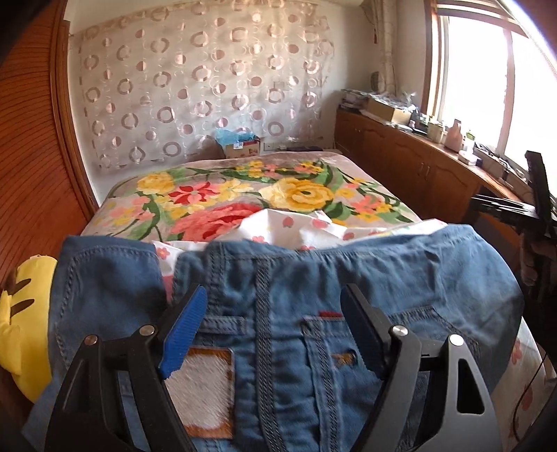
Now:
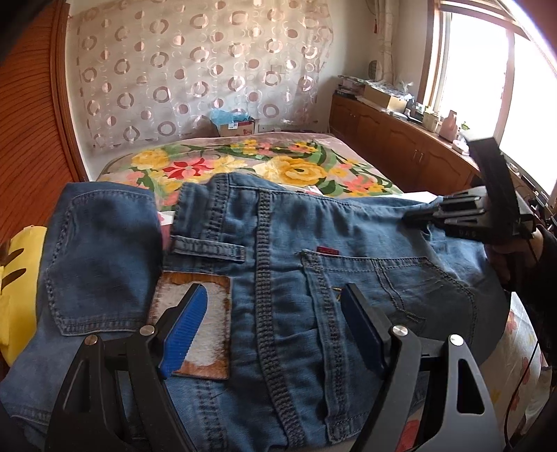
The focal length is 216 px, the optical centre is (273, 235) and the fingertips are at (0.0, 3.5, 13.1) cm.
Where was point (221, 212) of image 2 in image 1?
[218, 286]
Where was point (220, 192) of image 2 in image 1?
[215, 266]
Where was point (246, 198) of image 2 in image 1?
[243, 268]
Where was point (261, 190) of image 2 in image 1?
[259, 257]
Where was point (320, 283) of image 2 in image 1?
[320, 352]
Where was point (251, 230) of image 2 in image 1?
[250, 301]
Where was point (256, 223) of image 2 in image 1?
[254, 293]
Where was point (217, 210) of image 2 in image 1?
[214, 285]
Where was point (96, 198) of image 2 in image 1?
[97, 256]
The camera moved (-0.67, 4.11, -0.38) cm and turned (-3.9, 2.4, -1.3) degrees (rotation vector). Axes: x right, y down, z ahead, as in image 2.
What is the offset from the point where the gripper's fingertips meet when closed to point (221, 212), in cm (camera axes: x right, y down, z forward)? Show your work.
In image 1: (218, 286)
Lens distortion: small
Without the rotation = (218, 286) rotated by (3.9, -2.4, 1.3) degrees = (208, 270)
Parallax in y = 270 - 212 = 58 px
Pixels from centre = 270 - 235 = 35 px
Depth = (focal length * move down - pixels from centre * move ahead) / parallax = (216 * 4.11 - 35 * (-0.38)) / 58 = (887.76 - (-13.3)) / 58 = 901.06 / 58 = 15.5 cm
Right of the camera = (x - centre x) * depth / focal length = (221 - 273) * 15.5 / 216 = -3.7 cm
Down from the camera = (y - centre y) * depth / focal length = (212 - 235) * 15.5 / 216 = -1.7 cm
From the fingertips = (right, down, depth) - fingertips = (-3.7, -1.7, 15.5) - (0.0, 3.5, 13.1) = (-3.7, -5.2, 2.4) cm
Would the fingertips close on that exact spot? no
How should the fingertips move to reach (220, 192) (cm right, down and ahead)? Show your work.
In image 1: (215, 266)
Lens distortion: small
Without the rotation = (215, 266) rotated by (3.9, -2.4, 1.3) degrees = (205, 250)
Parallax in y = 250 - 192 = 58 px
Pixels from centre = 250 - 235 = 15 px
Depth = (focal length * move down - pixels from centre * move ahead) / parallax = (216 * 4.11 - 15 * (-0.38)) / 58 = (887.76 - (-5.7)) / 58 = 893.46 / 58 = 15.4 cm
Right of the camera ~ -3.9 cm
Down from the camera ~ -3.2 cm
From the fingertips = (right, down, depth) - fingertips = (-3.9, -3.2, 15.4) - (0.0, 3.5, 13.1) = (-3.9, -6.7, 2.3) cm
Would the fingertips close on that exact spot? no
